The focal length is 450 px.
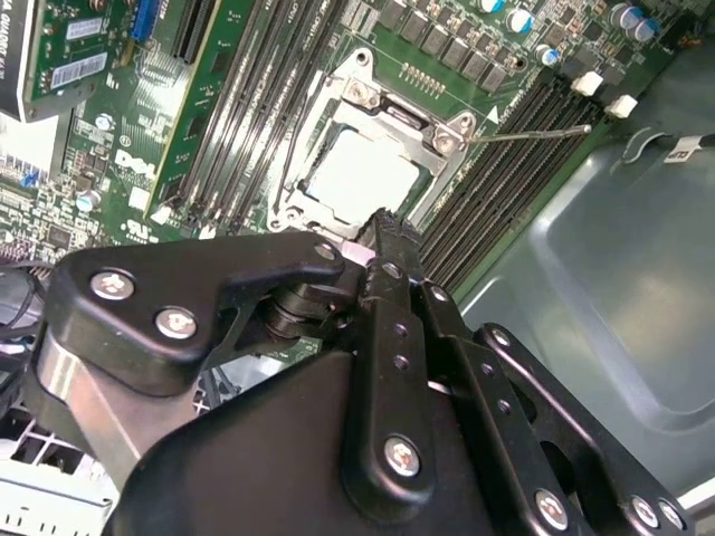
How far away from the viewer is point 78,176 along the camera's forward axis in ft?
0.72

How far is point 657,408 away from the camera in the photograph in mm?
140

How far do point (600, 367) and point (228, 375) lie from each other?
0.812 ft

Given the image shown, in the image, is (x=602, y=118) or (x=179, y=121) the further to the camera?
(x=602, y=118)

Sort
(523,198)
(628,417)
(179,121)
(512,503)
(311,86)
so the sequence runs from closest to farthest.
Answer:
(512,503), (628,417), (179,121), (311,86), (523,198)

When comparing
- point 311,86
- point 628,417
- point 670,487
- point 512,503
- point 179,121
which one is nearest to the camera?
point 512,503

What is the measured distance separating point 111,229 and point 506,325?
0.710 feet

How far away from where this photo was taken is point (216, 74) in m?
0.18

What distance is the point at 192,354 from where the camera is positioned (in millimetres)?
67

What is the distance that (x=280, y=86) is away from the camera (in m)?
0.20

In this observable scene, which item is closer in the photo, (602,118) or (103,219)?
(602,118)

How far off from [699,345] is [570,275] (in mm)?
67

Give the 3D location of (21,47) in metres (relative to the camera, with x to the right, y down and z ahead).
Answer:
(-0.096, -0.063, 0.126)

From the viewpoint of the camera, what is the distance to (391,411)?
0.07 metres

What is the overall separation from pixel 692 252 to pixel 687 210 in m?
0.02

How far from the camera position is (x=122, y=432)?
0.06m

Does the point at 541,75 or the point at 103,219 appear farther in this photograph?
the point at 103,219

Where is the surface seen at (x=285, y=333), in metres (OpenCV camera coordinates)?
(-0.017, 0.016, 0.107)

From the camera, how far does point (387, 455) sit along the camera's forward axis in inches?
2.43

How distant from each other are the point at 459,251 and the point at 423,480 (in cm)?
19.4

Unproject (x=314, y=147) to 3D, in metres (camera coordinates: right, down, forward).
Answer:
(-0.019, -0.056, 0.211)

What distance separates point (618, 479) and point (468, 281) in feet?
0.58

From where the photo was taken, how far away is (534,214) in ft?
0.77
